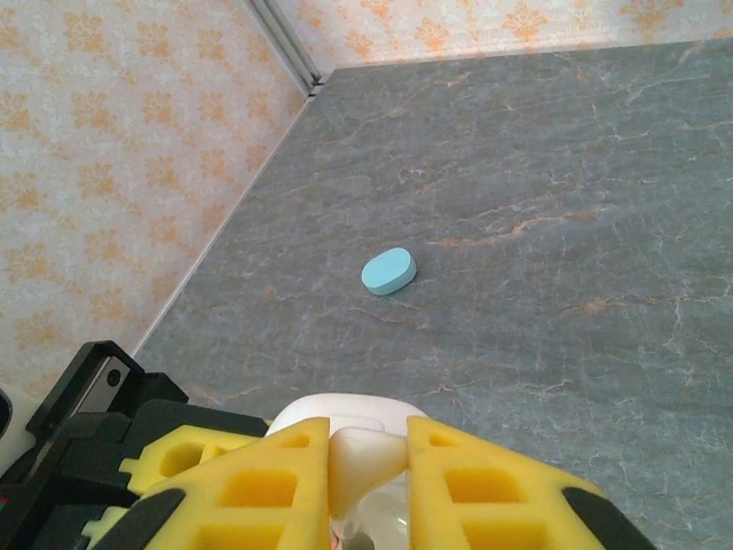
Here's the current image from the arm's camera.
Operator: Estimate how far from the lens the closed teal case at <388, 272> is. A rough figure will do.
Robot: approx. 0.48 m
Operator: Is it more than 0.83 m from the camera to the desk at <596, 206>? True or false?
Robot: false
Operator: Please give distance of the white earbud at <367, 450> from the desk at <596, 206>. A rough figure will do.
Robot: approx. 0.43 m
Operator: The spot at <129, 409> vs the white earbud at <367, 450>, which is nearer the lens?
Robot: the white earbud at <367, 450>
